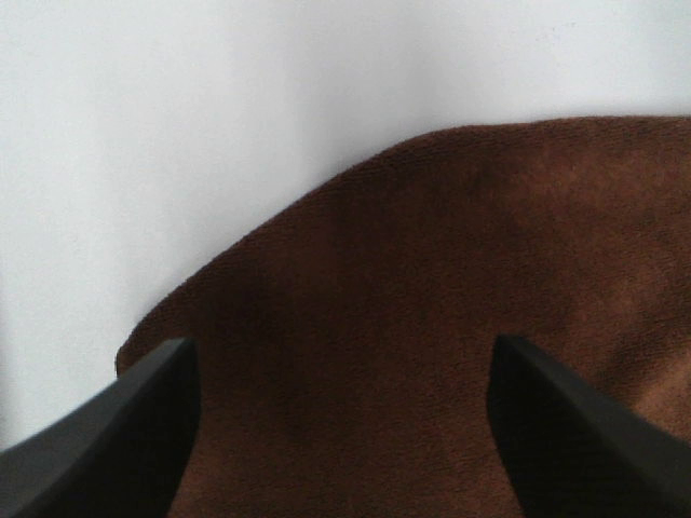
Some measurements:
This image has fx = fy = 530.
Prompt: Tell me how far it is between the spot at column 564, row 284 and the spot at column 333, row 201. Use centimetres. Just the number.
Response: 8.6

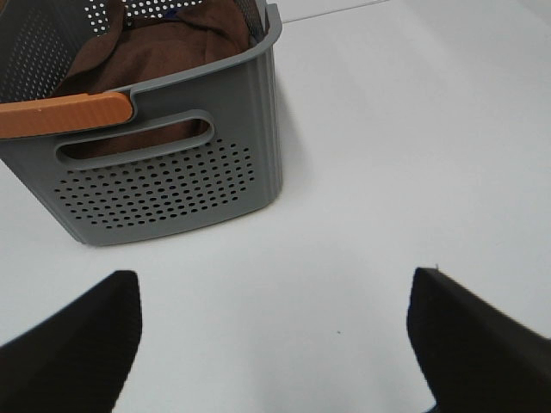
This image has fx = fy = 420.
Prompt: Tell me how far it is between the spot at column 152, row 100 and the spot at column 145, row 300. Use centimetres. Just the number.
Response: 19.6

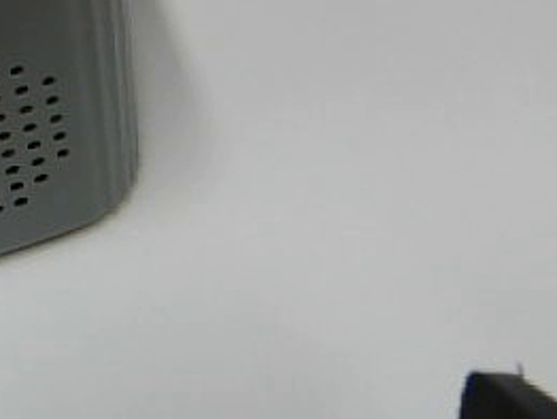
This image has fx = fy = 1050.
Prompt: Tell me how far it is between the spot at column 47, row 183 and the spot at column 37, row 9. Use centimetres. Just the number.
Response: 9.1

